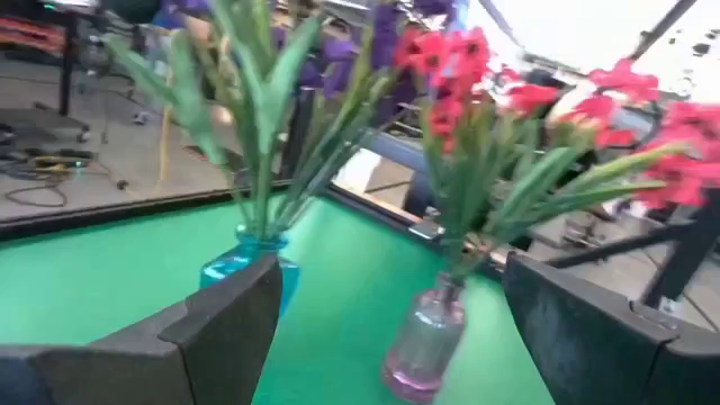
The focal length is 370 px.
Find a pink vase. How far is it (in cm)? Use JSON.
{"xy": [421, 352], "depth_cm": 35.9}
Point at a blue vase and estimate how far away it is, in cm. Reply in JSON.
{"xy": [233, 260], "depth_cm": 31.7}
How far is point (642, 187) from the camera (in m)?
0.246
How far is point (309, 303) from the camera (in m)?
0.473
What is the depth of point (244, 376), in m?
0.080
